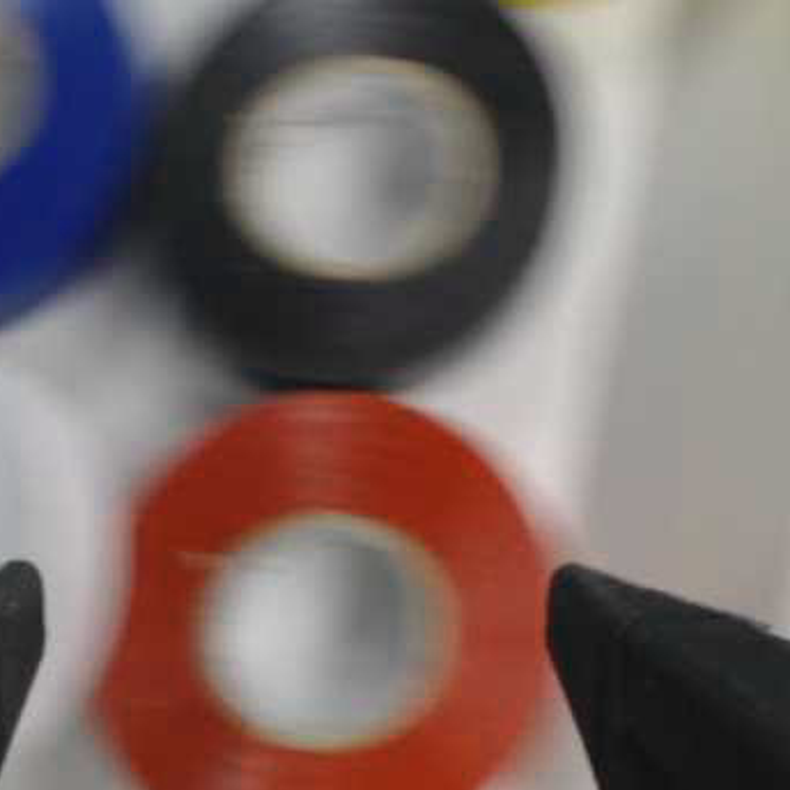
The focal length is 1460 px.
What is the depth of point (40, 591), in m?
0.164
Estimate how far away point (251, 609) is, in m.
0.233
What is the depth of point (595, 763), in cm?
15.0
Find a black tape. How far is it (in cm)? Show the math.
Position in the image: (306, 327)
Edges: (159, 194), (552, 194)
Size in the image = 552 - 159 = 393 px
True size: about 6.1 cm
Depth = focal length * true size / size in the image = 1460 * 6.1 / 393 = 22.7 cm
